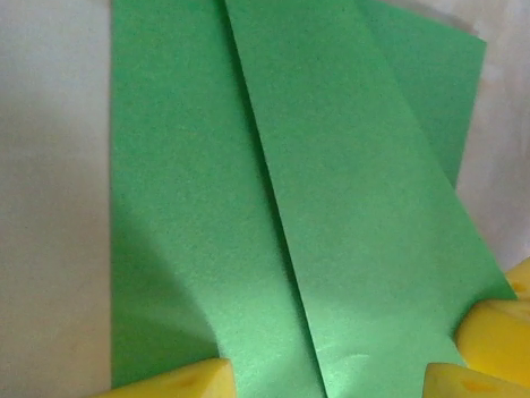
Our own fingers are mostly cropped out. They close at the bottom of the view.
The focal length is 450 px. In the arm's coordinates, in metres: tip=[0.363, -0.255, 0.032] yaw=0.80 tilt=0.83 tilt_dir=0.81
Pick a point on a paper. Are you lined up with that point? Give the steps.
Paper: pixel (310, 229)
Where the gripper would land if lowered straight down: (277, 347)
Error right in the image ~ 0.009 m
Error up in the image ~ 0.028 m
Image right, in the arm's axes = (cos(yaw), sin(yaw)) = (cos(0.80), sin(0.80)) = (0.697, 0.717)
Image up, in the arm's axes = (-sin(yaw), cos(yaw)) = (-0.717, 0.697)
Move = error right * image right + error up * image up = 0.009 * (0.697, 0.717) + 0.028 * (-0.717, 0.697) = (-0.014, 0.026) m
Goal = tip + move = (0.363, -0.255) + (-0.014, 0.026) = (0.349, -0.229) m
Distance to move = sqrt((-0.014)**2 + 0.026**2) = 0.030 m
Lined up (within 0.02 m)? 0.030 >= 0.02, so no
